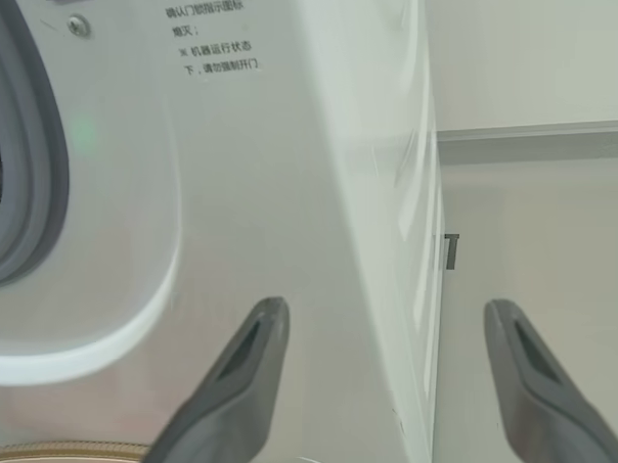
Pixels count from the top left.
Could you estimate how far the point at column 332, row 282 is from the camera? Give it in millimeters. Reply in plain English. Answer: The camera is separated from the point at column 332, row 282 by 266 millimeters.
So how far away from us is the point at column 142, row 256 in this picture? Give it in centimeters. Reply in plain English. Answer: From where the picture was taken, the point at column 142, row 256 is about 31.0 centimeters away.
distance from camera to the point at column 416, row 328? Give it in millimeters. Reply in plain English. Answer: The camera sees the point at column 416, row 328 at a depth of 416 millimeters.
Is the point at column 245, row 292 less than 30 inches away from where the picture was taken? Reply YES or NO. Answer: YES
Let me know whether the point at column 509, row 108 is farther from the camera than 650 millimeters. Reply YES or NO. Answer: YES
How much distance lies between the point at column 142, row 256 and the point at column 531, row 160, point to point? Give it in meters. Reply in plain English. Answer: distance from the point at column 142, row 256 to the point at column 531, row 160 is roughly 0.831 meters
